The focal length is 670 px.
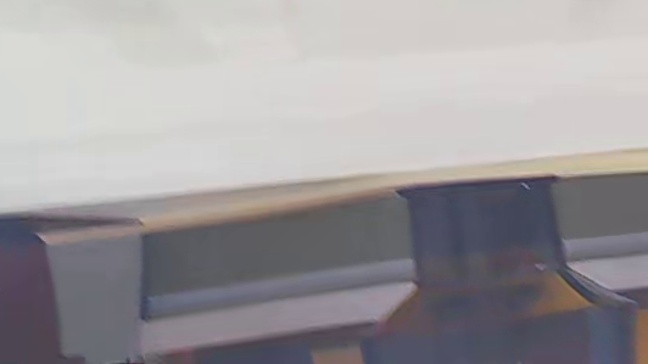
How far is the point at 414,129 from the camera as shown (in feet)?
1.42

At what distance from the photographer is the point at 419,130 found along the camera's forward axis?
43.3 centimetres

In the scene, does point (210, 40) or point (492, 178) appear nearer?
point (210, 40)

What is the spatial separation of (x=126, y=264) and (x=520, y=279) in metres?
0.31

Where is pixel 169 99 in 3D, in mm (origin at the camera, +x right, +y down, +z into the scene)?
(-73, -39, 366)

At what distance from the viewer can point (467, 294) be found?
488 millimetres

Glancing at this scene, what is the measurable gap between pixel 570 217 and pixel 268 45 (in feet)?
0.97

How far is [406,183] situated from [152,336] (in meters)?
0.22

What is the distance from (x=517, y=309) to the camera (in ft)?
1.57

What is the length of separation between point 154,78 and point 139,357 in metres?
0.27

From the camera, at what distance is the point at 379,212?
526 millimetres

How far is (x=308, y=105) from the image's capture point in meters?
0.38

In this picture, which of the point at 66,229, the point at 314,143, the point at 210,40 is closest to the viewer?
the point at 210,40

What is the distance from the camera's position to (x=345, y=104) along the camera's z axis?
38.5 cm

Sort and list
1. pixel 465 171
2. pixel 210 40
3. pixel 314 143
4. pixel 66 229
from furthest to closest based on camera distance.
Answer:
pixel 66 229, pixel 465 171, pixel 314 143, pixel 210 40

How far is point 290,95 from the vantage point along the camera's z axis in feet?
1.21

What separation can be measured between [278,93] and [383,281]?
195mm

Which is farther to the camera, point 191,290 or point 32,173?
point 191,290

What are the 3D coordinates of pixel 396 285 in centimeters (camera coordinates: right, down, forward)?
(5.5, 7.8, 50.1)

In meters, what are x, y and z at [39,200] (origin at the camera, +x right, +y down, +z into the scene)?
(-0.200, 0.017, 0.550)

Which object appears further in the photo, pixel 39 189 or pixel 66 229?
pixel 66 229

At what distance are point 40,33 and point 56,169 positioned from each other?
0.20m

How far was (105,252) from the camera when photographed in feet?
1.89
